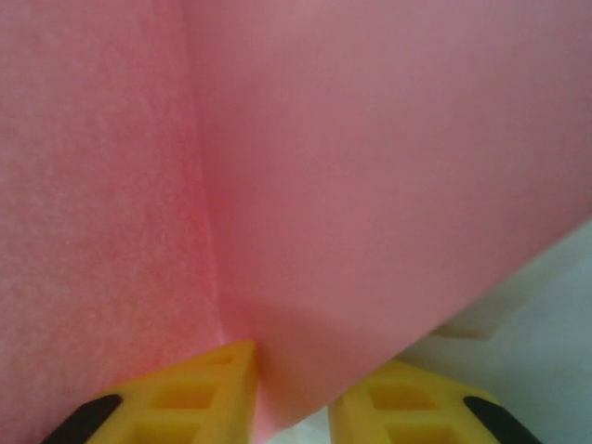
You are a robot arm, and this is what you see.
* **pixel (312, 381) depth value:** 8 centimeters
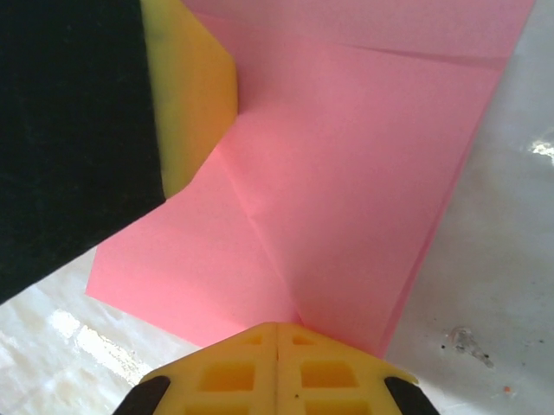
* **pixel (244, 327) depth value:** 11 centimeters
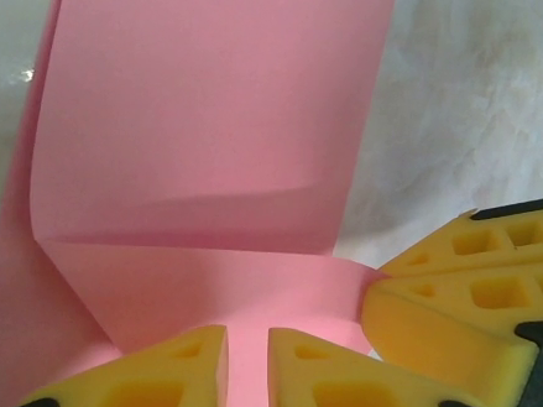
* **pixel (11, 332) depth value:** 8 centimeters
